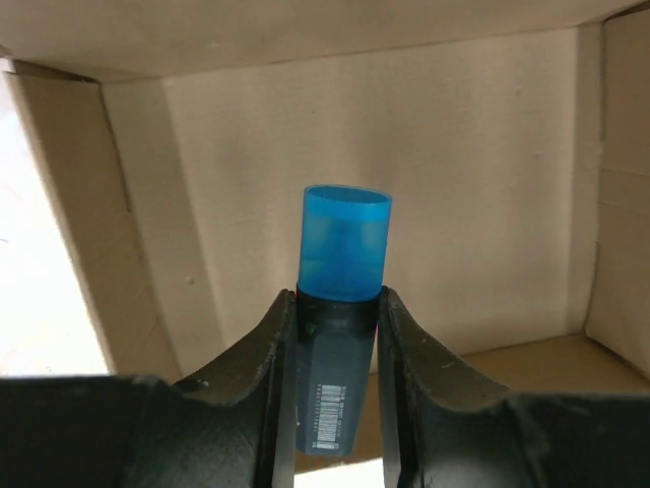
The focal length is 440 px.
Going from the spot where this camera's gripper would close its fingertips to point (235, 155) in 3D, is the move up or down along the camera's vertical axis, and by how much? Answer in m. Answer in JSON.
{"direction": "up", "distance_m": 0.063}

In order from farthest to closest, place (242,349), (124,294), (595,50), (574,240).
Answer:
(574,240)
(595,50)
(124,294)
(242,349)

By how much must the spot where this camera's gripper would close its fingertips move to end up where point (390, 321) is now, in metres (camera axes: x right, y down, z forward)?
(0.011, 0.000, -0.037)

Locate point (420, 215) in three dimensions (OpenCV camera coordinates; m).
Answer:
(0.052, -0.016, 0.236)

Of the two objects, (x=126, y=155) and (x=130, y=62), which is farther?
(x=126, y=155)

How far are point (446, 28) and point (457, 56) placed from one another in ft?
0.078

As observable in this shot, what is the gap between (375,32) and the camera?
0.604 ft

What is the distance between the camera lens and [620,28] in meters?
0.205

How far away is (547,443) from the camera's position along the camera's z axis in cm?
3.2

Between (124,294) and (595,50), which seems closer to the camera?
(124,294)

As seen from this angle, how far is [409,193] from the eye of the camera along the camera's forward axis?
0.763 feet

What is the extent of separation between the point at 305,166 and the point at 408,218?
2.45 inches

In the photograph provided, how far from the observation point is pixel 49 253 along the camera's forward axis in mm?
223

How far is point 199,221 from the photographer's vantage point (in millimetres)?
226

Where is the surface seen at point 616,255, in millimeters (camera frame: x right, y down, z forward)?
(161, 6, 234)

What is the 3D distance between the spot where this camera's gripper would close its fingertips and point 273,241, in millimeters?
92

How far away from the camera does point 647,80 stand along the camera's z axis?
0.197 meters

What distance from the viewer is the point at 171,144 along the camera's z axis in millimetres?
214

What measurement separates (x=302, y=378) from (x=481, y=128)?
160 millimetres

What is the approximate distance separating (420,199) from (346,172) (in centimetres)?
4.3

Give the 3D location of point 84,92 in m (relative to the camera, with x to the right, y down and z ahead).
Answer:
(-0.101, -0.064, 0.187)

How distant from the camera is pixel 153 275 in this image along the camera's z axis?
0.231 meters

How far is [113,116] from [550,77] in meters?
0.219

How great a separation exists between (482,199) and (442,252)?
36 mm

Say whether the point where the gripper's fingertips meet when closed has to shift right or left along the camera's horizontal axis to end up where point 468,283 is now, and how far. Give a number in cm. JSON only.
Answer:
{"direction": "right", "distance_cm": 7.8}

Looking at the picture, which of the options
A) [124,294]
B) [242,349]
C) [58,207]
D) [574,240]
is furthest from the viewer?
[574,240]
